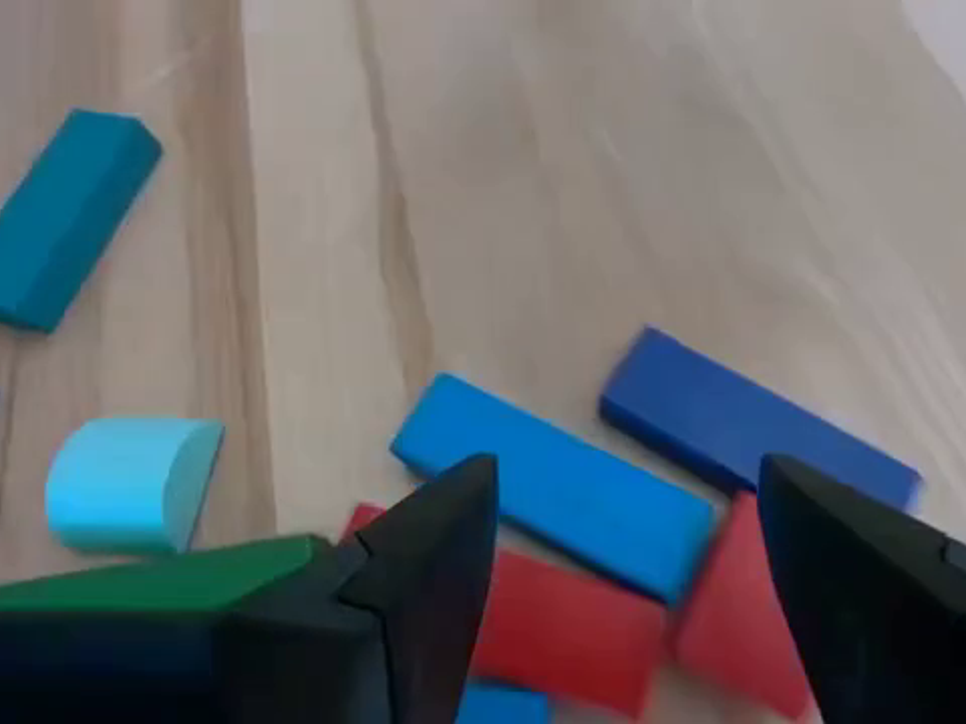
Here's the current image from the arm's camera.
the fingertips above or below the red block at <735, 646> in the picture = Above
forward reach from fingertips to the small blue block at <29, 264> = 3.4 in
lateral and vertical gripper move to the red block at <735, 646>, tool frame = Right: 0.9 in / down: 1.7 in
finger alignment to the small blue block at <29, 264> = Left: 6.4 in / up: 0.7 in
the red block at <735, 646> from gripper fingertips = 2.0 in
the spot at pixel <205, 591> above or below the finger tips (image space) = Below
